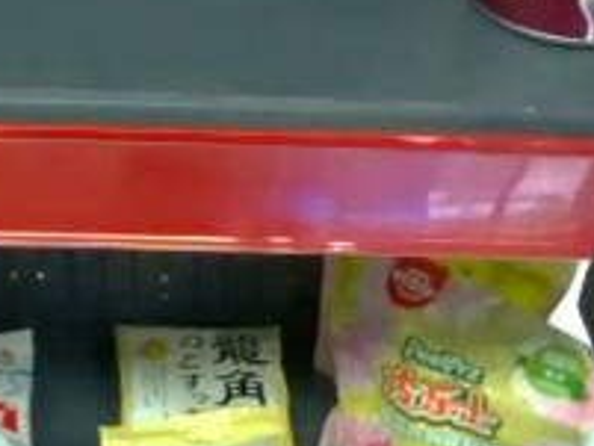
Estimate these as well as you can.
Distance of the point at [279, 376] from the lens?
Close to 725 millimetres.

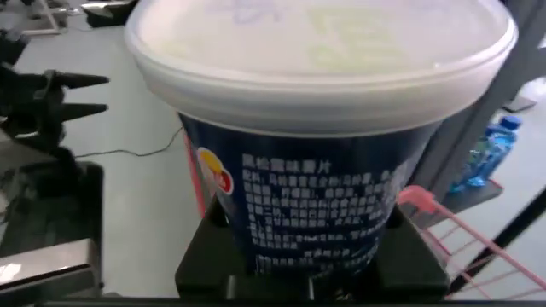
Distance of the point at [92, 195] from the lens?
Close to 561 millimetres.

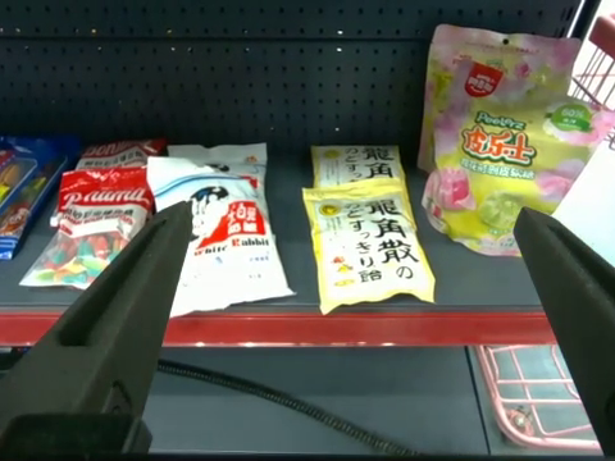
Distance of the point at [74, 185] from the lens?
Close to 544 millimetres.

